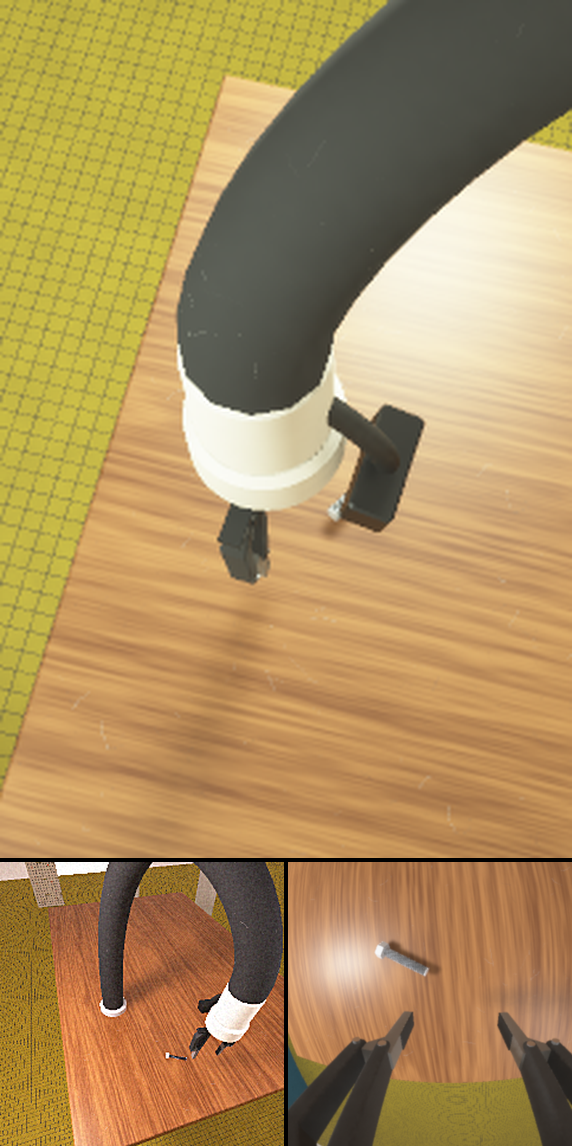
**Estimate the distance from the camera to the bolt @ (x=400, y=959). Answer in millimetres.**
Approx. 170 millimetres.

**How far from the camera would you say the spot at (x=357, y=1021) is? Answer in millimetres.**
Approx. 221 millimetres.

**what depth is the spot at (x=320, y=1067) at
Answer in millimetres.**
Approx. 1567 millimetres.

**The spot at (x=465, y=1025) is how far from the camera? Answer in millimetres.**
Approx. 188 millimetres.

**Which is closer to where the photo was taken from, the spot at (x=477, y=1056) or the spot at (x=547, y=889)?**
The spot at (x=547, y=889).

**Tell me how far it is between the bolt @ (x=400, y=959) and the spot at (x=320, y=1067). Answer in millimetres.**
Approx. 1970 millimetres.

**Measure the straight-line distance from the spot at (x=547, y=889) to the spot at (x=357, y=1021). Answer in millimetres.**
Approx. 277 millimetres.

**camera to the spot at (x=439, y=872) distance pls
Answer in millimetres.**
Approx. 143 millimetres.

